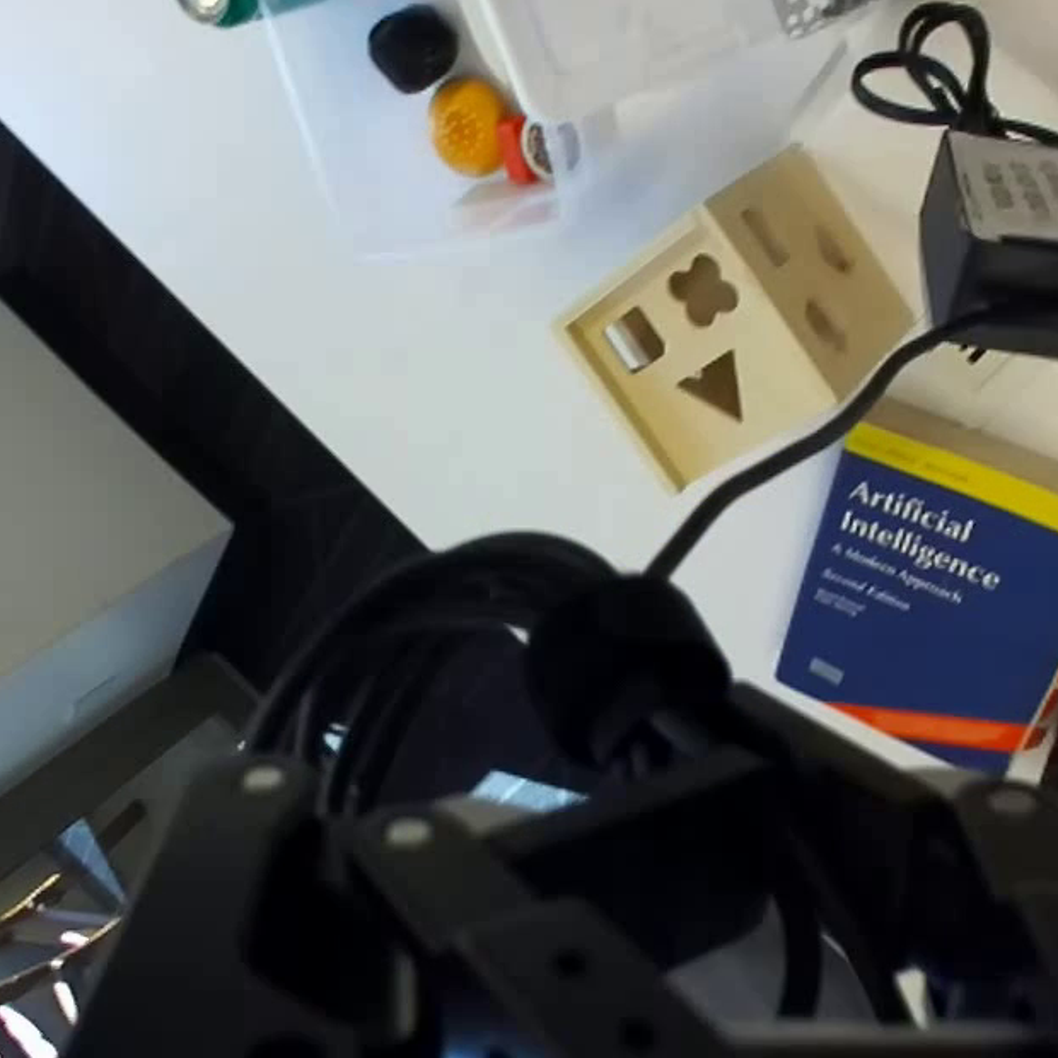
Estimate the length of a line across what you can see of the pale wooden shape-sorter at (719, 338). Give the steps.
Real size ~ 18.3 cm
Edge pixels: (619, 409), (862, 239)
Size in the image = sqrt((862 - 619)**2 + (409 - 239)**2) = 297 px
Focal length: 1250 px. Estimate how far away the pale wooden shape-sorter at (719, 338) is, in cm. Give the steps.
Depth = focal length * real size / size in the image = 1250 * 18.3 / 297 = 77.0 cm
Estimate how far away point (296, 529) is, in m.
2.43
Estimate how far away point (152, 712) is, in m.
2.73
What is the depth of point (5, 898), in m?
3.07
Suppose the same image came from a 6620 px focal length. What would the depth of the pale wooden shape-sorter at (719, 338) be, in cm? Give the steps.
Depth = focal length * real size / size in the image = 6620 * 18.3 / 297 = 407.9 cm
